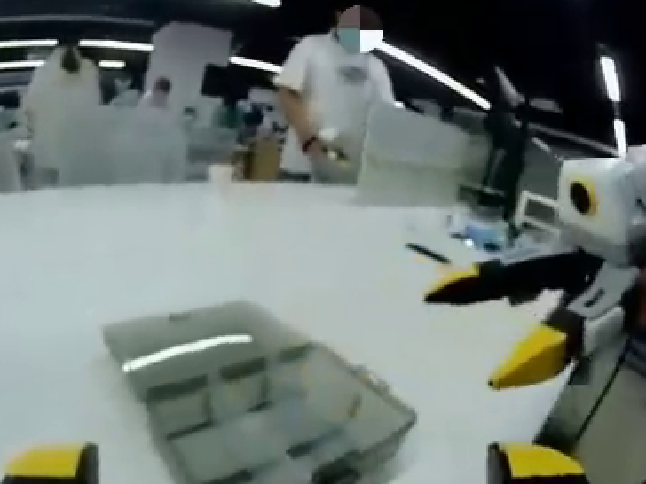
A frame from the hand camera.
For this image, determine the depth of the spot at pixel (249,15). It's about 174.8 inches away.
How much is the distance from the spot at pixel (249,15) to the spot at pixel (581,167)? My estimate is 210.5 inches.
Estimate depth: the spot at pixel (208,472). 8.5 inches.
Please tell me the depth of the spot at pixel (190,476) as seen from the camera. 6.6 inches, roughly.
